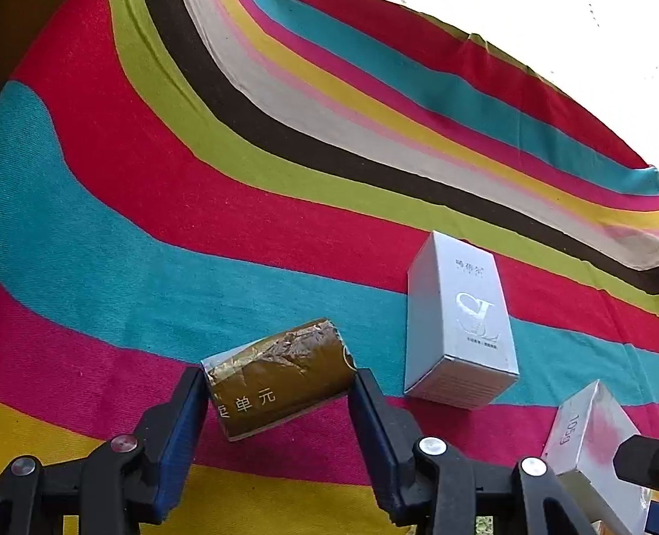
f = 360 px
Question: Who is nearer to the camera, the point at (239, 0) or the point at (261, 497)? Tell me briefly.
Answer: Going with the point at (261, 497).

Question: Now find how far the point at (549, 358) is from the point at (498, 424). Answer in a sentence.
Answer: It's about 7.5 cm.

Question: Looking at this photo, is the point at (80, 14) farther from the camera than the point at (498, 424)?
Answer: No.

Question: Which has the larger depth value, the point at (577, 328) or the point at (549, 358)? Answer in a sentence.
Answer: That's the point at (577, 328).

Question: Find the depth of the point at (247, 321). Tell me briefly.
Answer: 15.8 cm, roughly.

Question: distance from the point at (247, 321) to the point at (261, 497)? Tell me briefly.
Answer: 7.8 cm

